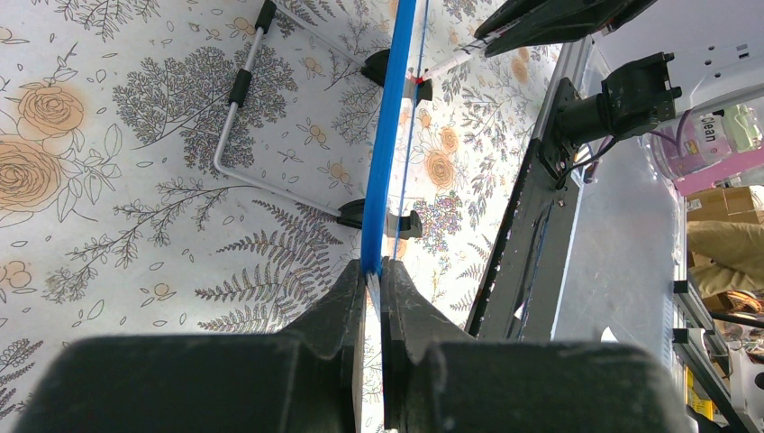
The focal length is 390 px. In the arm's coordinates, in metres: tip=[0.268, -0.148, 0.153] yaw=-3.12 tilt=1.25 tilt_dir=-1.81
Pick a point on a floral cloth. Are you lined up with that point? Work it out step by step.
Floral cloth: at (152, 247)
Where the gripper would land if it went straight down: (251, 296)
Gap right in the picture ≈ -0.062 m
Gap up in the picture ≈ 0.025 m
Picture right, in the arm's axes = (cos(yaw), sin(yaw)) = (cos(-3.12), sin(-3.12)) = (-1.000, -0.022)
Picture up, in the arm's axes = (-sin(yaw), cos(yaw)) = (0.022, -1.000)
Move = gap right × picture right + gap up × picture up = -0.062 × (-1.000, -0.022) + 0.025 × (0.022, -1.000) = (0.063, -0.024) m
New position = tip + move = (0.268, -0.148) + (0.063, -0.024) = (0.331, -0.172) m
Distance to move = √(0.063² + (-0.024)²) = 0.067 m
Lined up (within 0.02 m)? 0.067 ≥ 0.02, so no
